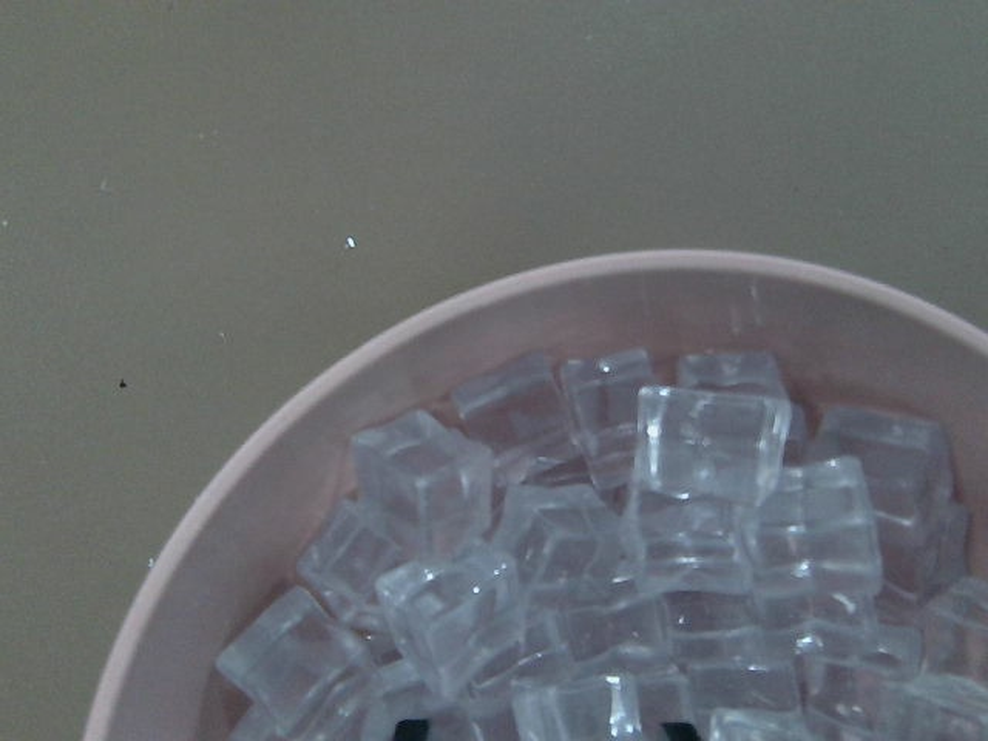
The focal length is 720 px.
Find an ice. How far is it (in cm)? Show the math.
Location: (602, 386)
Edge pixels: (602, 357), (631, 471)
Apparent size = √((631 - 602)² + (471 - 357)²) = 118 px
Physical size ≈ 2.5 cm
Distance = focal length · physical size / apparent size = 720 · 2.5 / 118 = 15.3 cm
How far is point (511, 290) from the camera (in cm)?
12.2
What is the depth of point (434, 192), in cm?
22.6
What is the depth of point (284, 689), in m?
0.141
